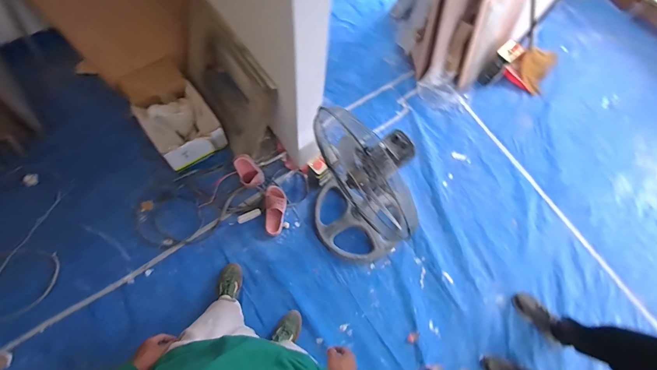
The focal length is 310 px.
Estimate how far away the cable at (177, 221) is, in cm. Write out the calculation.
Edges: (135, 220), (209, 220)
Physical size across the line of sight ≈ 37.1 cm
Size in pixels = 209 - 135 = 74 px
Distance from the camera = focal length * physical size / size in pixels = 310 * 37.1 / 74 = 155.4 cm
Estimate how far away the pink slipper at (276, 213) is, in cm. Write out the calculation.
Edges: (275, 185), (275, 236)
Physical size across the line of sight ≈ 26.2 cm
Size in pixels = 236 - 185 = 51 px
Distance from the camera = focal length * physical size / size in pixels = 310 * 26.2 / 51 = 159.3 cm
